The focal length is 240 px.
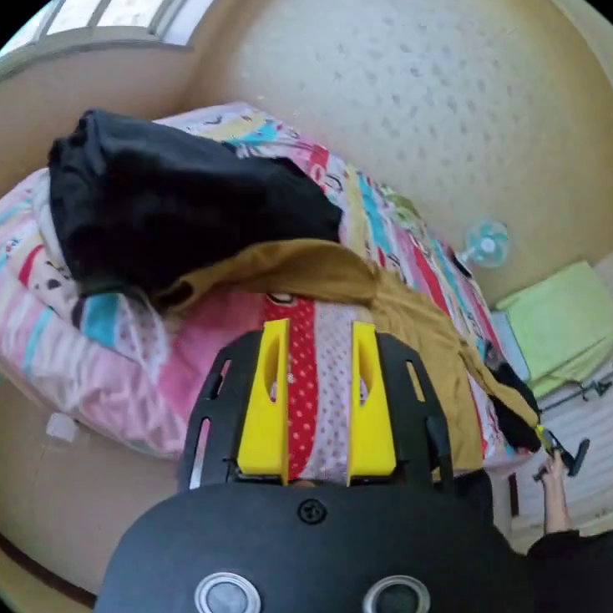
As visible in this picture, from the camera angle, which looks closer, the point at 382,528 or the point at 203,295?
the point at 382,528

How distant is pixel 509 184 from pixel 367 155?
104.7cm

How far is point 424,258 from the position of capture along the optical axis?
43.13 inches

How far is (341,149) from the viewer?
1301 mm

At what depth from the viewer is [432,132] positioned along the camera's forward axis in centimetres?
110.9

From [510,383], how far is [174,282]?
1.126 m

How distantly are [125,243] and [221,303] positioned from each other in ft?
0.600

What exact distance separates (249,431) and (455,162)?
1797 mm

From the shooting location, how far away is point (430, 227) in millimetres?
1553

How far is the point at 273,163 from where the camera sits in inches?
18.73

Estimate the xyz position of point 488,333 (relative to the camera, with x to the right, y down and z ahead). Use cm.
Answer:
(99.5, 13.1, 105.3)

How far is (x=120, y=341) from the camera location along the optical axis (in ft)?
0.786

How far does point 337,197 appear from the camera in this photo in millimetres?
894

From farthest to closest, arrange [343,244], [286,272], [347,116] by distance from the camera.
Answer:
[347,116] → [343,244] → [286,272]

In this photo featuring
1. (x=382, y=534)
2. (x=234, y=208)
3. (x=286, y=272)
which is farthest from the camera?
(x=286, y=272)

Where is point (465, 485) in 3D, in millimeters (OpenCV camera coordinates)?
(443, 498, 443)

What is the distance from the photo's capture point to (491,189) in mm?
1241

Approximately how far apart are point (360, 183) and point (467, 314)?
906mm

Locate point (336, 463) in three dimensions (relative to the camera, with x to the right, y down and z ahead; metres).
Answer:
(0.045, 0.244, 0.316)

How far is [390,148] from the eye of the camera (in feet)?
4.071

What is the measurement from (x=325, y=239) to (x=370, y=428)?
48.3 cm

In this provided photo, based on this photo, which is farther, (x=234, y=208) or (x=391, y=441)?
(x=234, y=208)

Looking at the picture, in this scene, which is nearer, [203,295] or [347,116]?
[203,295]
